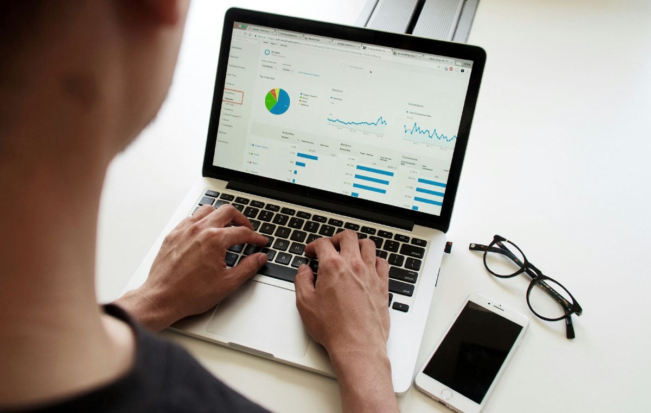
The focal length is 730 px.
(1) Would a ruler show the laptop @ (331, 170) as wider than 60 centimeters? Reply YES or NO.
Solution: NO
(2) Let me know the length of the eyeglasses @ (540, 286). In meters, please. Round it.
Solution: around 0.15 meters
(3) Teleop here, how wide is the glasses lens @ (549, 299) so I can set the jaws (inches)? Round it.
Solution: around 2 inches
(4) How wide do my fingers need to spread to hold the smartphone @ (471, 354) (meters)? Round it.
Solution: around 0.07 meters
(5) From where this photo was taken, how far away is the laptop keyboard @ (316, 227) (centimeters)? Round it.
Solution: around 86 centimeters
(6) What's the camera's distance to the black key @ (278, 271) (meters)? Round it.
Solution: around 0.81 meters
